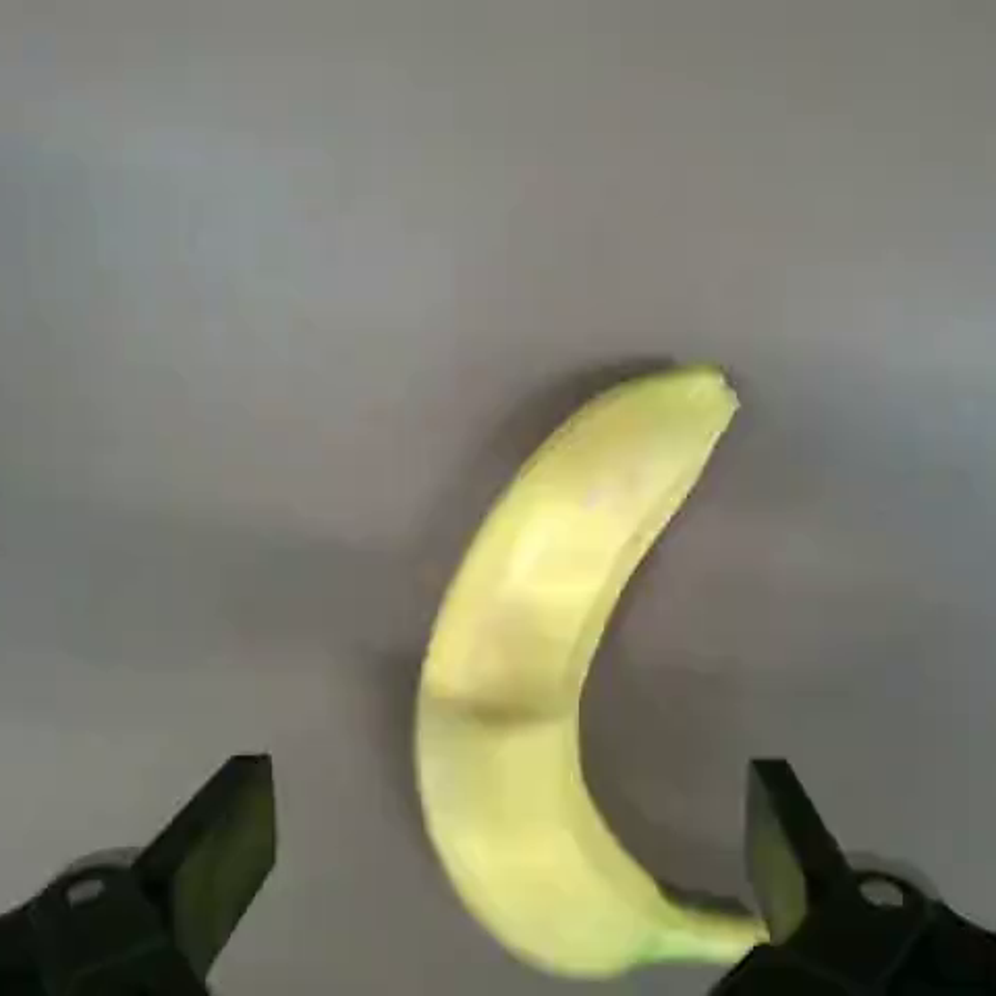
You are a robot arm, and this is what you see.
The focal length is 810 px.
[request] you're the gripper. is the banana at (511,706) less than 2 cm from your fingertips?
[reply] No
